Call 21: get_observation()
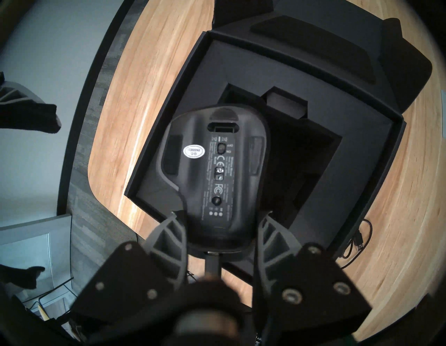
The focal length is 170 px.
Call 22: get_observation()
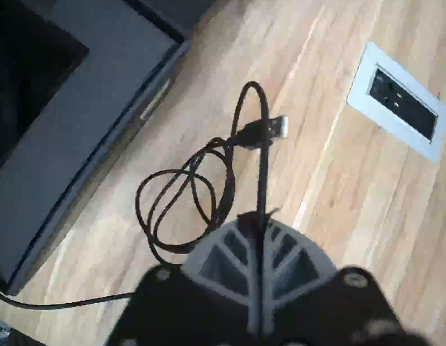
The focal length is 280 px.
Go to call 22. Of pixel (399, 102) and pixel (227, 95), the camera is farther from pixel (399, 102).
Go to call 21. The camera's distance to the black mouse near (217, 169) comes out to 11.0 centimeters.
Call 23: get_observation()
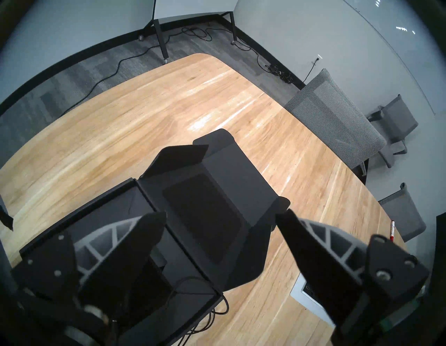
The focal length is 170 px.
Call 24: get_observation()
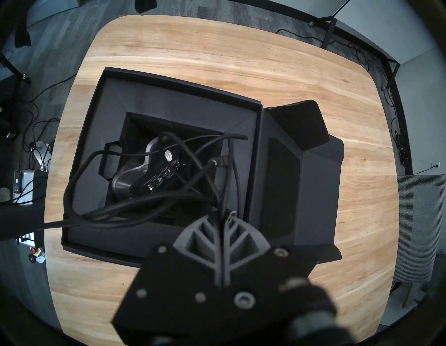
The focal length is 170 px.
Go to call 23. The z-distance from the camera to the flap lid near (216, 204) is 36.6 centimeters.
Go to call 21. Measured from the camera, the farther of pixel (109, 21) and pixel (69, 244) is pixel (69, 244).
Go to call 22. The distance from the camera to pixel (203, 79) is 33.8 centimeters.
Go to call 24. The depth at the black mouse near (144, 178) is 19.5 centimeters.
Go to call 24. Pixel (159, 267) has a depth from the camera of 6.4 centimeters.
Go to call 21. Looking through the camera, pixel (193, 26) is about 33.9 centimeters away.
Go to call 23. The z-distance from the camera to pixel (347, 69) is 167.0 centimeters.
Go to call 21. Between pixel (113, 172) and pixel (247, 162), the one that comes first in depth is pixel (247, 162).
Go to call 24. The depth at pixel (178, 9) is 118.3 centimeters.
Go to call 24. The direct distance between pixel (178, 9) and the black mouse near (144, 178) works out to 166.9 centimeters.
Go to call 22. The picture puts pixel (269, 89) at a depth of 36.1 centimeters.
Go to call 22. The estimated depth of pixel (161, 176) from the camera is 33.8 centimeters.
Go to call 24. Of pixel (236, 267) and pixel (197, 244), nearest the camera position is pixel (236, 267).
